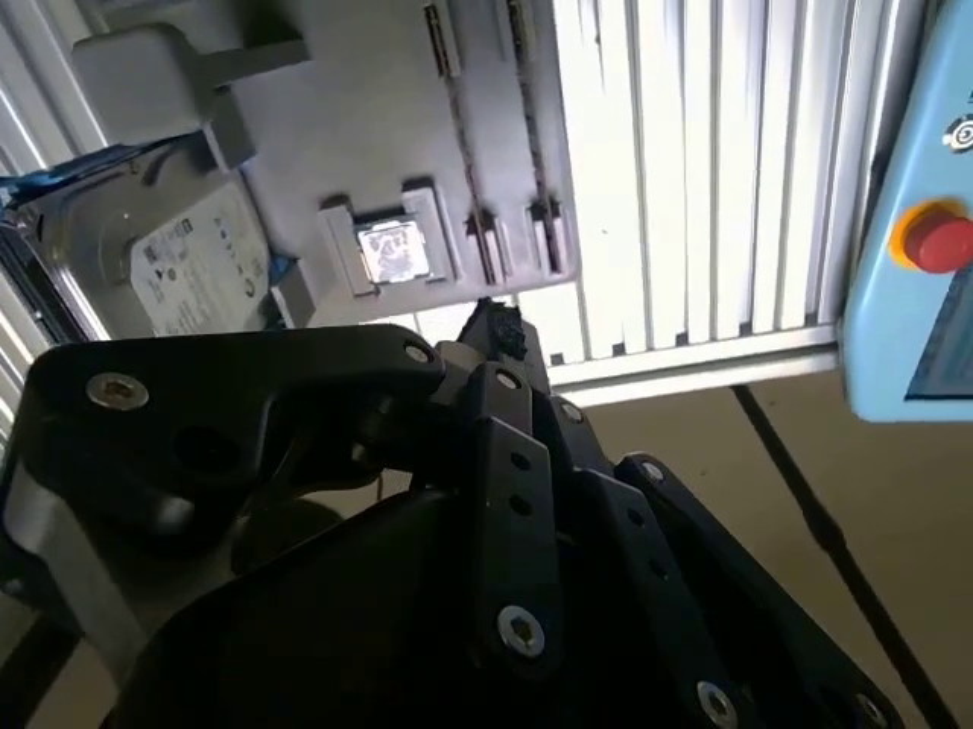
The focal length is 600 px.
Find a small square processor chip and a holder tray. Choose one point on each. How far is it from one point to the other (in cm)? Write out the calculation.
Small square processor chip: pixel (388, 249), depth ≈ 33.1 cm
Holder tray: pixel (350, 120), depth ≈ 30.7 cm
Difference in the image plane ≈ 6.4 cm
Depth difference = 33.1 − 30.7 = 2.4 cm
Straight-line distance = √(difference in the image plane² + depth difference²) = √(6.4² + 2.4²) = 6.8 cm
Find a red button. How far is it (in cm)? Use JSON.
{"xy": [937, 243], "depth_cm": 29.3}
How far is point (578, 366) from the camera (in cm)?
39.2
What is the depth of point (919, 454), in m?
1.375
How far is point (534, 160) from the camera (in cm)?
31.8
